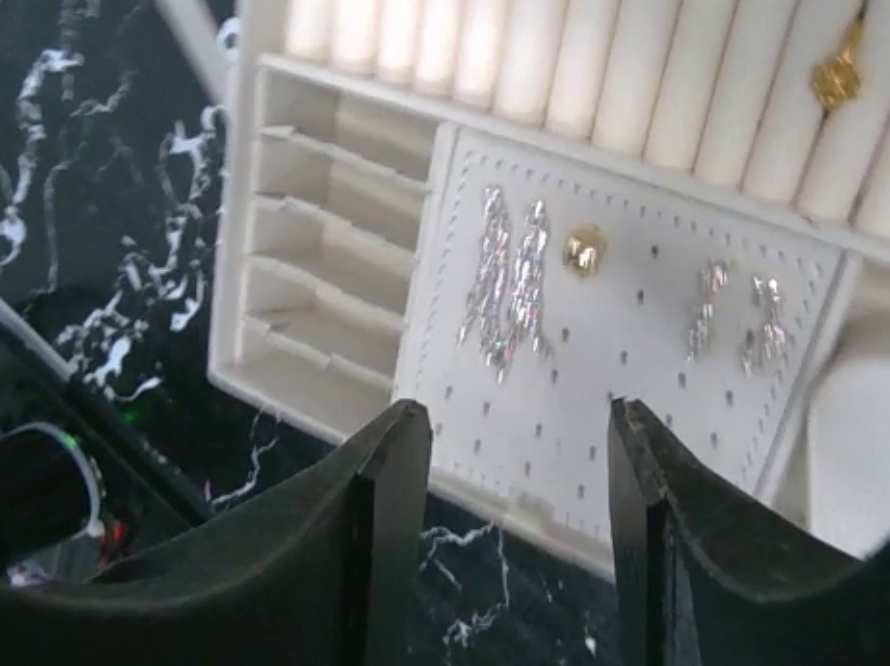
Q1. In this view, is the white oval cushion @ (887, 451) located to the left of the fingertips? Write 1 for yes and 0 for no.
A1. 0

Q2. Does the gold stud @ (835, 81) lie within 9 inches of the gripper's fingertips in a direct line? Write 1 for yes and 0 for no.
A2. 1

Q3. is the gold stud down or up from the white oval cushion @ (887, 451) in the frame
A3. up

